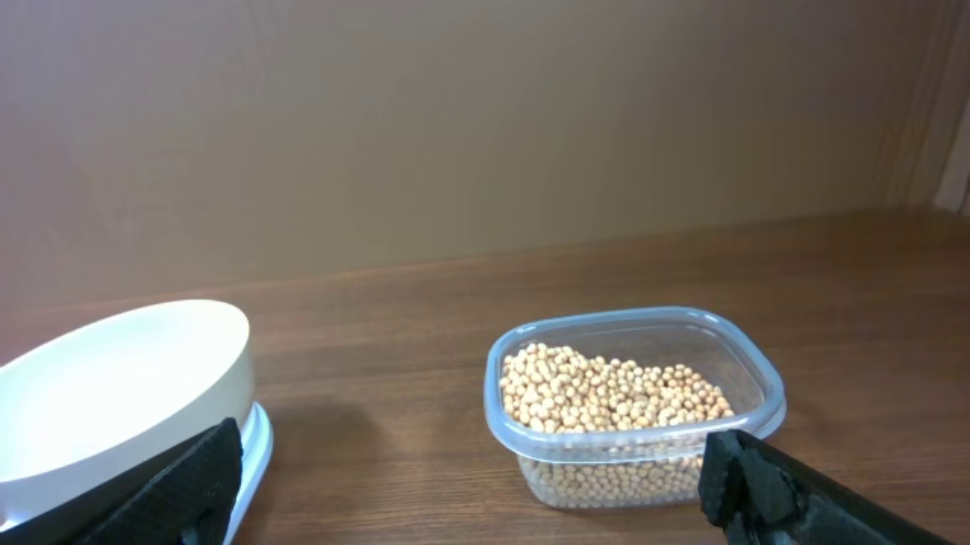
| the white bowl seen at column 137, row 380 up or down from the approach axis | down |
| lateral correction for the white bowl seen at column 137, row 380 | left |
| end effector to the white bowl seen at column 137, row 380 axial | 9in |
